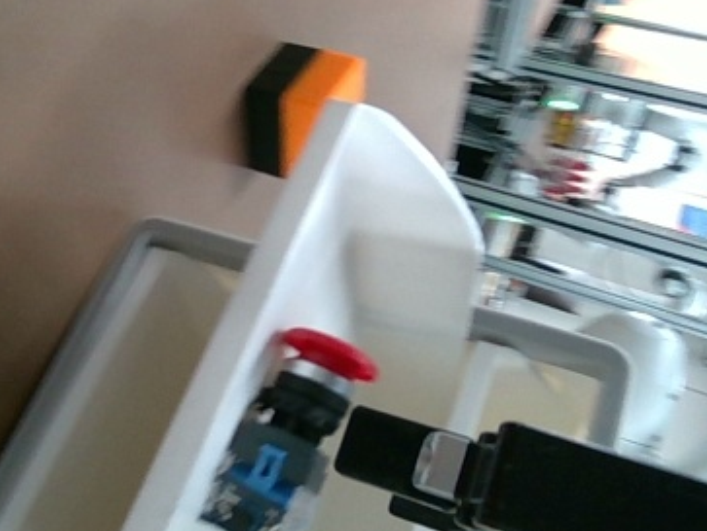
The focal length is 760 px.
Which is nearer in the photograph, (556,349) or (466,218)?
(466,218)

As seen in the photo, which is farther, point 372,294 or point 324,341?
point 372,294

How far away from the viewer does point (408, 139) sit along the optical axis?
0.295 m

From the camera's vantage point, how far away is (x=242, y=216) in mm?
613

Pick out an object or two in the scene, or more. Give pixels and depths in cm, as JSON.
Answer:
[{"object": "drawer wall", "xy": [224, 454], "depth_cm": 23.8}, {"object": "button", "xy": [287, 442], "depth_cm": 24.2}]

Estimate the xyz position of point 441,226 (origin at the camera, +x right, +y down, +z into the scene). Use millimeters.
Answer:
(37, -17, 336)

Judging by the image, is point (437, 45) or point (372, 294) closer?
point (372, 294)

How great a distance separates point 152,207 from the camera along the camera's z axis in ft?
1.539

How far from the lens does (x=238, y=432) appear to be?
9.48 inches

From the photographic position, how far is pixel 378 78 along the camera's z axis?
0.866m

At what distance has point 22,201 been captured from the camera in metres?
0.348

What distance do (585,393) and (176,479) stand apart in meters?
0.261

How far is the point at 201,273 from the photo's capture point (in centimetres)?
45.9

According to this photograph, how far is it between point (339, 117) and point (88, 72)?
169 mm

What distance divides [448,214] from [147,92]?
0.201 meters

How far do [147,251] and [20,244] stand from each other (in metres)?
0.099

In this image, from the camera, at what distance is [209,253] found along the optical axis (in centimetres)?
44.2

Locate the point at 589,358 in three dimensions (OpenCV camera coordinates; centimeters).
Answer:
(11.9, 4.8, 39.9)
